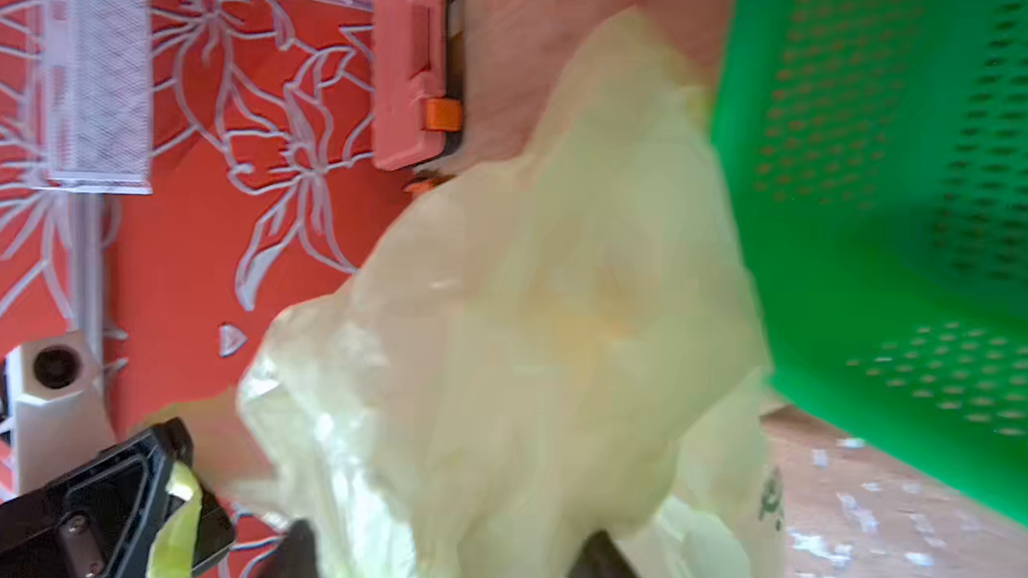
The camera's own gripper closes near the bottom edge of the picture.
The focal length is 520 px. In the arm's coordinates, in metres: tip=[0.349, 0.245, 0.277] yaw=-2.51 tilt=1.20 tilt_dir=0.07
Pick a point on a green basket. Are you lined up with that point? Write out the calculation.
Green basket: pixel (961, 126)
Spot straight below the gripper: (927, 438)
Gap right in the image ≈ -0.019 m, after correcting for the viewing angle (in raw pixels, the point is right of the landing spot)
Gap up in the image ≈ 0.109 m
Image right, in the arm's axes = (cos(yaw), sin(yaw)) = (cos(-2.51), sin(-2.51)) = (-0.807, -0.590)
Image up, in the arm's axes = (-sin(yaw), cos(yaw)) = (0.590, -0.807)
Move = gap right · image right + gap up · image up = -0.019 · (-0.807, -0.590) + 0.109 · (0.590, -0.807) = (0.080, -0.077) m
New position = tip + move = (0.349, 0.245) + (0.080, -0.077) = (0.429, 0.168) m
Distance to move = √(0.080² + (-0.077)²) = 0.111 m
Lined up (within 0.02 m)? 0.111 ≥ 0.02, so no
